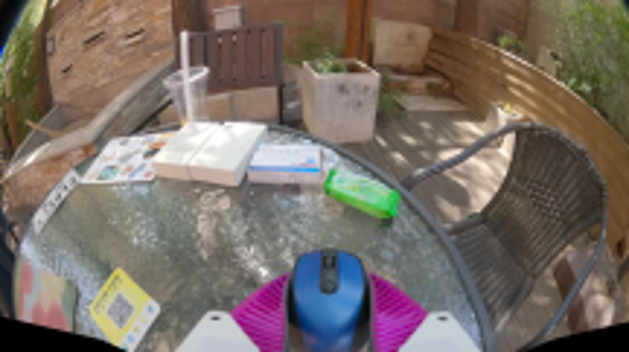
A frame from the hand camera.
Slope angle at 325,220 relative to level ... 0 degrees
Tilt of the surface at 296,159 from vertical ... 88 degrees
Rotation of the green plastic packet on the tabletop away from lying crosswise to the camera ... 25 degrees
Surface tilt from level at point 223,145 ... 2 degrees
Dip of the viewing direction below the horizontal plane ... 40 degrees
